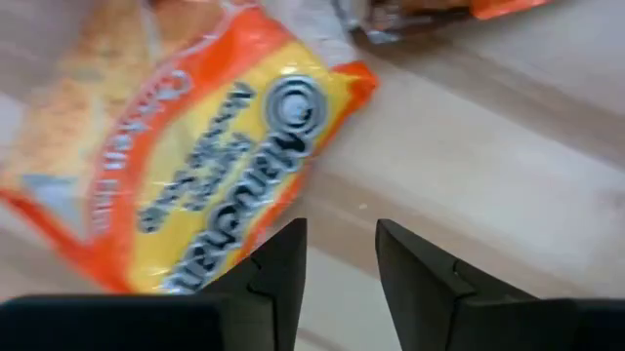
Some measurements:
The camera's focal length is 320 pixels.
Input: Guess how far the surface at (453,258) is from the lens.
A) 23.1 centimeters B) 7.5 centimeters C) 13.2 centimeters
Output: B
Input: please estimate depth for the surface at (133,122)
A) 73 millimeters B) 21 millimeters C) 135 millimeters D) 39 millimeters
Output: C
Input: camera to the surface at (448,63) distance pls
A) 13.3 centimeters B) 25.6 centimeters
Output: A
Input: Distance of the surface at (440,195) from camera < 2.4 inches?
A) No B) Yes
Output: A
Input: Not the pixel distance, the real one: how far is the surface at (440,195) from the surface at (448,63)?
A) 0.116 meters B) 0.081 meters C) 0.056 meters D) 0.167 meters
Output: C
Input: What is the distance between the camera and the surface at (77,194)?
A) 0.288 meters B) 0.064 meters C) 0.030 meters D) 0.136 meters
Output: D
